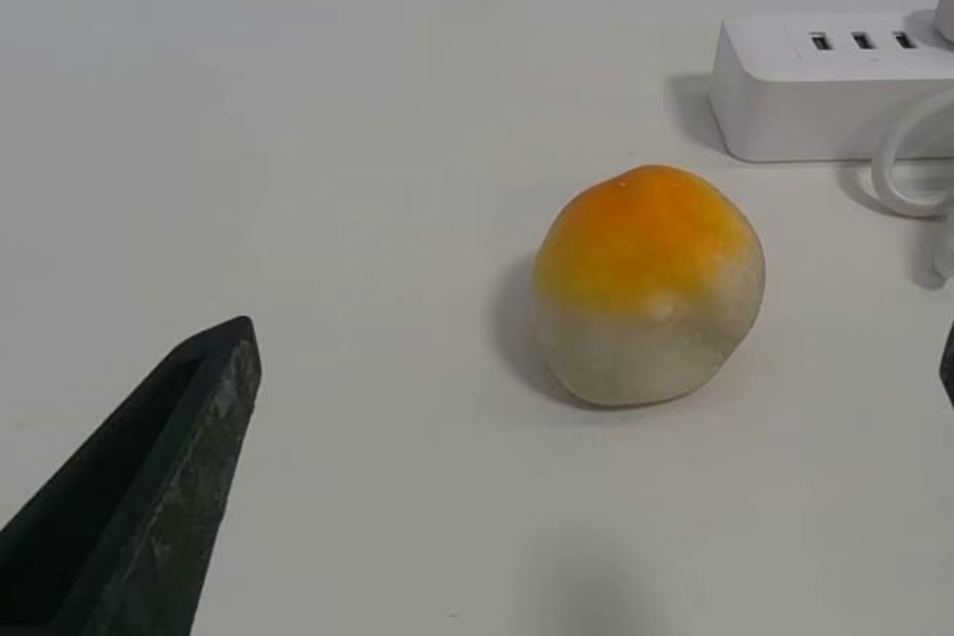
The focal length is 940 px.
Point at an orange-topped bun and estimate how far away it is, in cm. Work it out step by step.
Pixel: (646, 281)
Edge pixels: (565, 391), (716, 190)
Size in the image = √((716 − 565)² + (391 − 190)²) = 251 px
Real size ≈ 6.2 cm
Depth = focal length × real size / size in the image = 940 × 6.2 / 251 = 23.2 cm
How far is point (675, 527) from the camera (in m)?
0.210
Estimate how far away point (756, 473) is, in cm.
22.0
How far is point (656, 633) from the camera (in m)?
0.191
